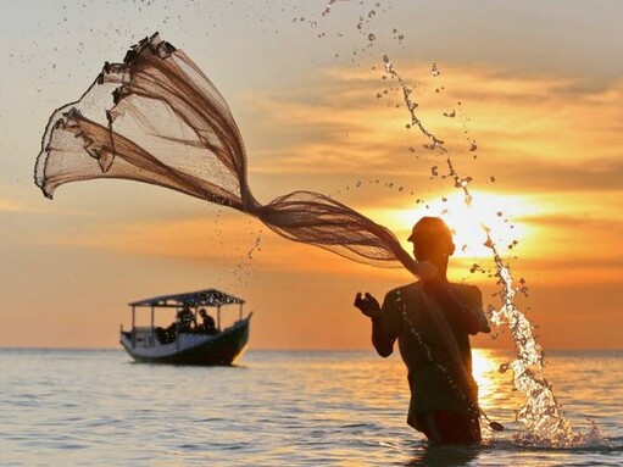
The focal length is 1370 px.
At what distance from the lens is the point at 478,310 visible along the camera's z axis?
34.5ft

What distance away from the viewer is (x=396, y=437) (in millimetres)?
15363

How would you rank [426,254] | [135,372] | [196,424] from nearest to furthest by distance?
[426,254]
[196,424]
[135,372]

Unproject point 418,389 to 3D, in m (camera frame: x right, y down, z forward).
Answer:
(0.84, 1.22, 10.73)

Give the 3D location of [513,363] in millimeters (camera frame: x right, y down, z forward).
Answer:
(1852, 1194, 12539)

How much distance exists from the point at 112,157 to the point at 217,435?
6502mm

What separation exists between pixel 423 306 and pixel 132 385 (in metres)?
27.4

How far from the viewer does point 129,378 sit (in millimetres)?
45039

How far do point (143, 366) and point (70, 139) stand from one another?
56.6 m

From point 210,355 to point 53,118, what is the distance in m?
52.9

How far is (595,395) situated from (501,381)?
44.1 ft

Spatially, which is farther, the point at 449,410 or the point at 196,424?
the point at 196,424

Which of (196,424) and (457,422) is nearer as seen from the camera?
(457,422)

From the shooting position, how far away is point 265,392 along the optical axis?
35058 mm

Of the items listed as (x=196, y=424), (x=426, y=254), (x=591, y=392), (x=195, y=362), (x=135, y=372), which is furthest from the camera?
(x=195, y=362)

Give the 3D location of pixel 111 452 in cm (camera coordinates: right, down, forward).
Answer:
(-202, 222, 1385)

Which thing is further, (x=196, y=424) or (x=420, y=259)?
(x=196, y=424)

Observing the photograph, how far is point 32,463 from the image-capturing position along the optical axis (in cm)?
1267

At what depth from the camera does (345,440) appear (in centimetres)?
1511

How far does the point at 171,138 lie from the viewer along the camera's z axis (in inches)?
443

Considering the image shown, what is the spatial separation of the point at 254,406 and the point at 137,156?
47.9ft

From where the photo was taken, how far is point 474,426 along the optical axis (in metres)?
10.9

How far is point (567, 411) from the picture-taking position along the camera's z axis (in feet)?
81.0
